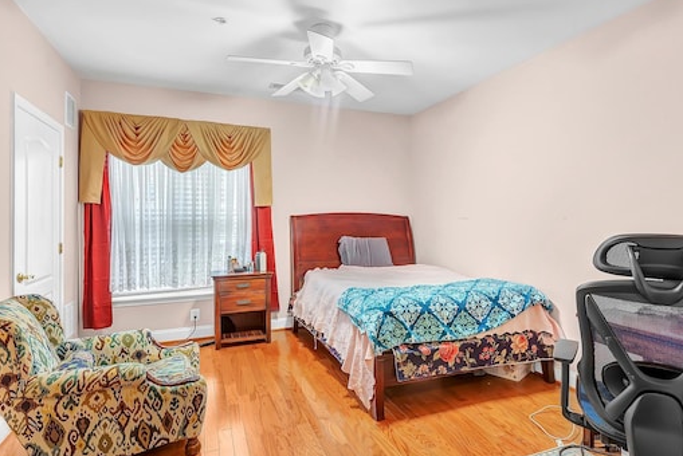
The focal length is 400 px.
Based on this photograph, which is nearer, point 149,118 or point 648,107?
point 648,107

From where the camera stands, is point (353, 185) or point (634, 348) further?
point (353, 185)

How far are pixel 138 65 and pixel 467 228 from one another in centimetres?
342

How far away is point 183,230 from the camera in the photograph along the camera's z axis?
4.38m

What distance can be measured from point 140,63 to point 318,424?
3247mm

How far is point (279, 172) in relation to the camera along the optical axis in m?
4.67

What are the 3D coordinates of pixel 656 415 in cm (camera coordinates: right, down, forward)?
(105, 62, 126)

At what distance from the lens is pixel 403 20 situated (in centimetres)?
273

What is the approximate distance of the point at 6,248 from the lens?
8.30 feet

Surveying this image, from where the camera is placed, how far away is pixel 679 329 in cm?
128

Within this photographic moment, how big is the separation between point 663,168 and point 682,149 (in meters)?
0.14

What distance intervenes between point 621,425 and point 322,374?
2329 millimetres

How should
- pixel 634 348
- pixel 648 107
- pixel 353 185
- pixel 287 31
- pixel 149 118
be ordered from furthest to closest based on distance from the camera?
pixel 353 185 → pixel 149 118 → pixel 287 31 → pixel 648 107 → pixel 634 348

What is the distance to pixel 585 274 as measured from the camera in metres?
2.80

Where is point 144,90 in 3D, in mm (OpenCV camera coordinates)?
(-1951, -1374, 4189)

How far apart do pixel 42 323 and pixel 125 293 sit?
1802 mm

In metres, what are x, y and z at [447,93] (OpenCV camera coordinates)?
(1.15, -1.45, 4.27)

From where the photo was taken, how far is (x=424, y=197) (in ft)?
16.3

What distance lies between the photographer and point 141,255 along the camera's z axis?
4.26m

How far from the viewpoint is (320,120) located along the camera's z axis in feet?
15.9

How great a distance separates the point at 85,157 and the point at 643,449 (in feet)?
14.7

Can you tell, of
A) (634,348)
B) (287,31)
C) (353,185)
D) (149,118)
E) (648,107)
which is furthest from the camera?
(353,185)
